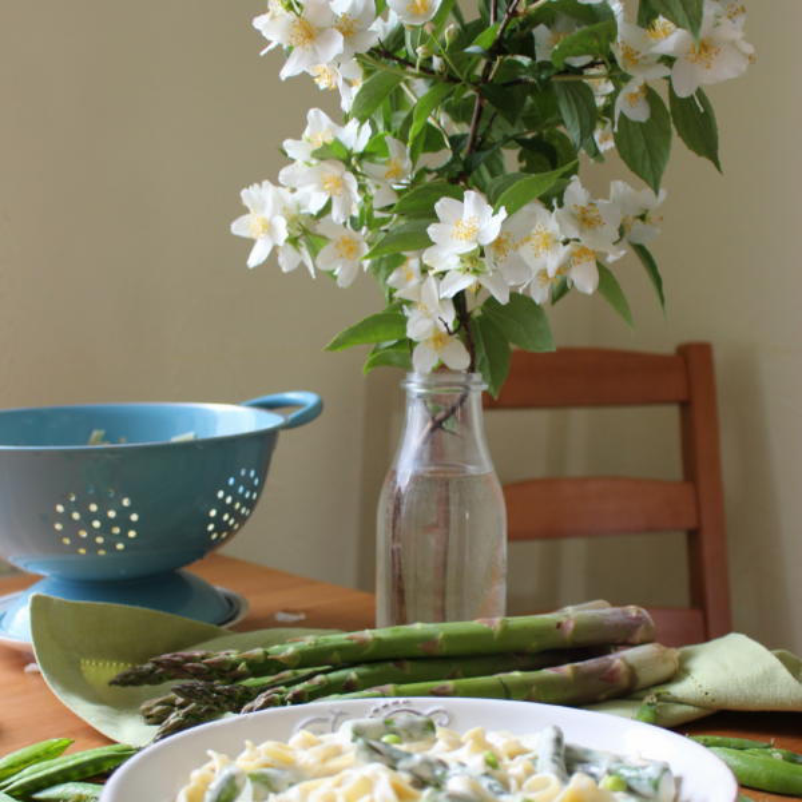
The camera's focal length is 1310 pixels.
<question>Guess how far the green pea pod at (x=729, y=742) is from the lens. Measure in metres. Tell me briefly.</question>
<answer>About 0.539m.</answer>
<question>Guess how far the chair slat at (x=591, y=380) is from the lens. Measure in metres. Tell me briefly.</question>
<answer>About 1.097m.</answer>
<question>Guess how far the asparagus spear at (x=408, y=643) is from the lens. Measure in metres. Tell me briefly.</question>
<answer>About 0.573m.</answer>
